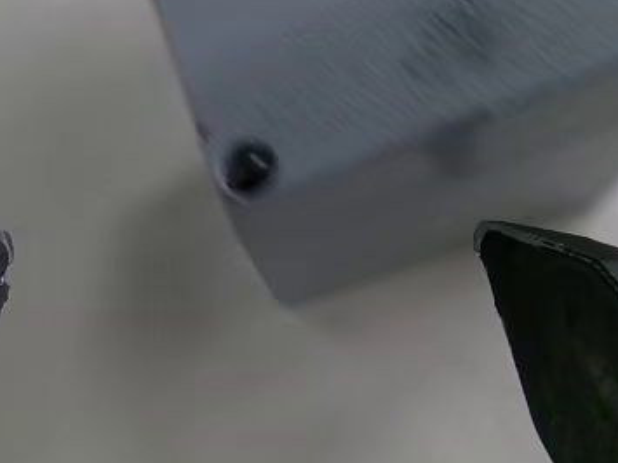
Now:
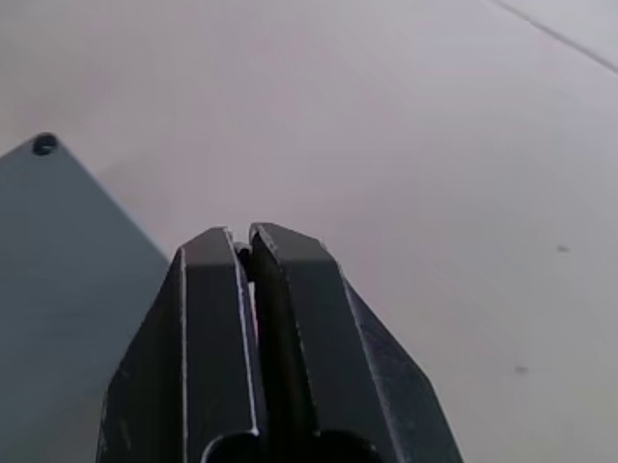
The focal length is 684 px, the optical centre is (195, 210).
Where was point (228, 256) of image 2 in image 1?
on the gripper
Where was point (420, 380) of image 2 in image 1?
on the gripper
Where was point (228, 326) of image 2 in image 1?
on the gripper
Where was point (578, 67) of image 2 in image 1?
out of view
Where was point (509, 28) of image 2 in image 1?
out of view
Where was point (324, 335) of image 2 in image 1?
on the gripper
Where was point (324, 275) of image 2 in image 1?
on the gripper
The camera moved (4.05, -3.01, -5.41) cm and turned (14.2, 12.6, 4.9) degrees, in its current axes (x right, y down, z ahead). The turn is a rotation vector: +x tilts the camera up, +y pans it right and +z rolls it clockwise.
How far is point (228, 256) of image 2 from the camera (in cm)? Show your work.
Same point in image 1: it moves with the camera, so can't triangulate
Estimated depth ≈ 8.1 cm
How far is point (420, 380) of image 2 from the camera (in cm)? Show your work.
Same point in image 1: it moves with the camera, so can't triangulate
Estimated depth ≈ 6.7 cm
